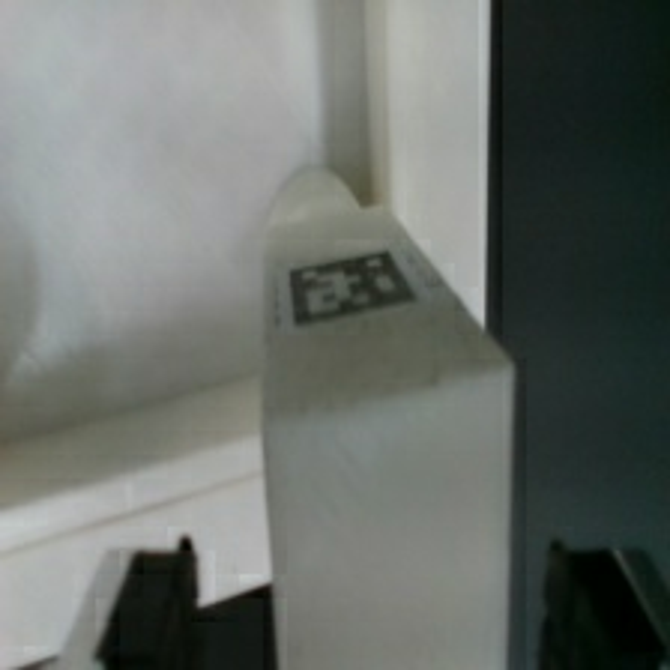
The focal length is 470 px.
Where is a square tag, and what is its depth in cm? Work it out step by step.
Location: (345, 288)
Edge pixels: (291, 298), (402, 274)
Apparent size = sqrt((402 - 291)^2 + (298 - 274)^2) = 114 px
Actual size ≈ 2.1 cm
Distance from the camera = focal length * actual size / apparent size = 470 * 2.1 / 114 = 8.7 cm
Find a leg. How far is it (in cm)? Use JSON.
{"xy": [384, 450], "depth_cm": 6.1}
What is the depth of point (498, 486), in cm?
6.5
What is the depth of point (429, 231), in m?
0.13
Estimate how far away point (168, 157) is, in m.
0.14
